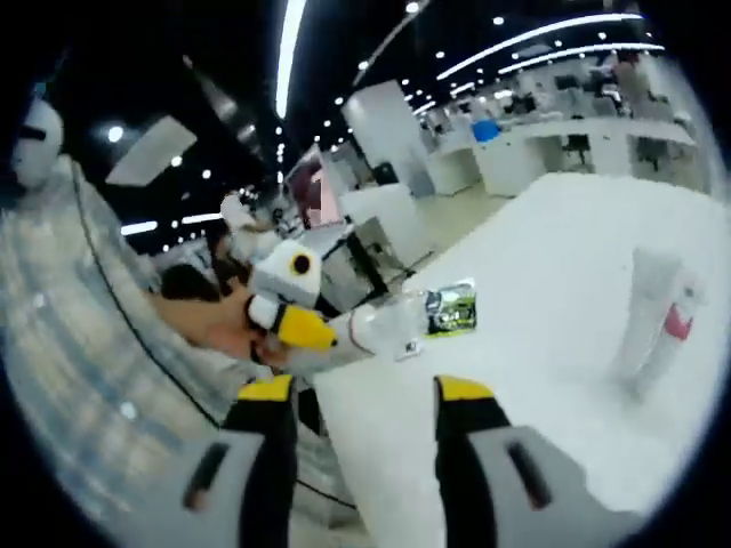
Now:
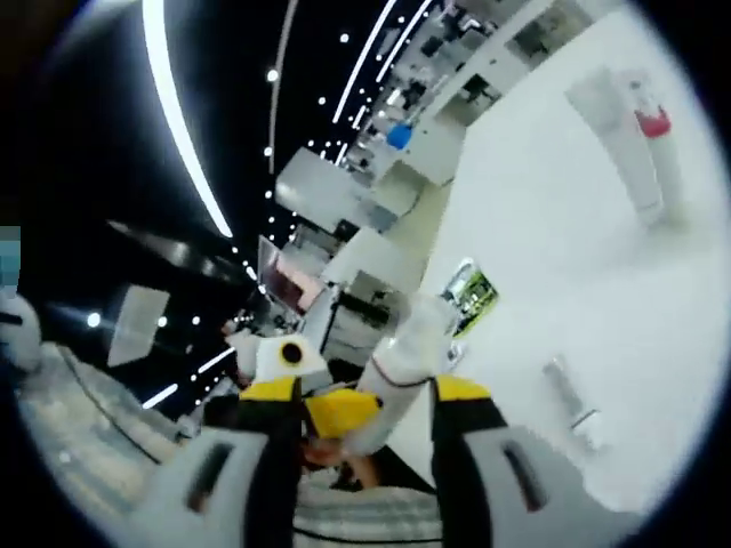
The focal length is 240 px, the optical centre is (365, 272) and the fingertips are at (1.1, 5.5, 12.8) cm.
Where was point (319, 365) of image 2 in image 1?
[315, 289]
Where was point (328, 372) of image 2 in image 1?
[315, 298]
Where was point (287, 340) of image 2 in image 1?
[301, 252]
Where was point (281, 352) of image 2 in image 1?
[293, 261]
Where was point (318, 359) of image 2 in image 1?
[317, 283]
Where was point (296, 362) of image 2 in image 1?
[301, 273]
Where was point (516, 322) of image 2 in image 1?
[474, 360]
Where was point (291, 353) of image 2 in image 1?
[301, 263]
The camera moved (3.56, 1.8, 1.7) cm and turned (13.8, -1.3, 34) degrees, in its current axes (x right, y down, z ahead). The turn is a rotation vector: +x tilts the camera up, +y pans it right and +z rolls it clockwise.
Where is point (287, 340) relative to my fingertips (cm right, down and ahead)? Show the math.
Same point in image 1: (301, 252)
Lens distortion: too large to triangulate
Depth ≈ 22.5 cm
Right of the camera ≈ -7.9 cm
Down from the camera ≈ 6.9 cm
Offset = (right, down, depth) − fingertips = (-7.9, 6.9, 22.5) − (1.1, 5.5, 12.8) = (-9.0, 1.4, 9.7) cm
Would closing now pinch that exact spot? no
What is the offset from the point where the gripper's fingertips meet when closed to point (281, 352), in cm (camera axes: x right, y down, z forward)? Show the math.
Same point in image 1: (293, 261)
Lens distortion: too large to triangulate
Depth ≈ 21.3 cm
Right of the camera ≈ -8.1 cm
Down from the camera ≈ 7.7 cm
Offset = (right, down, depth) − fingertips = (-8.1, 7.7, 21.3) − (1.1, 5.5, 12.8) = (-9.2, 2.2, 8.5) cm
Would closing now pinch that exact spot? no
